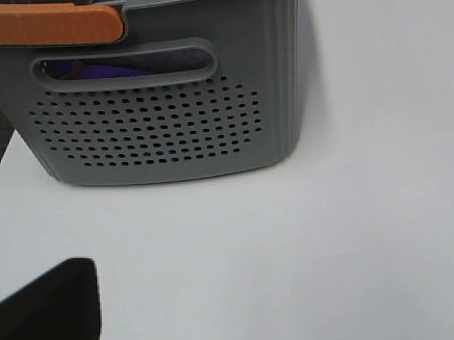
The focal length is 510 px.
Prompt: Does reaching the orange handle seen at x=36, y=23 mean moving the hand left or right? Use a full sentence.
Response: In the photo, the orange handle seen at x=36, y=23 is found to the left of the gripper.

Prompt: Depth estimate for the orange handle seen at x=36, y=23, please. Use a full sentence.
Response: The distance from the camera to the orange handle seen at x=36, y=23 is 12.1 inches.

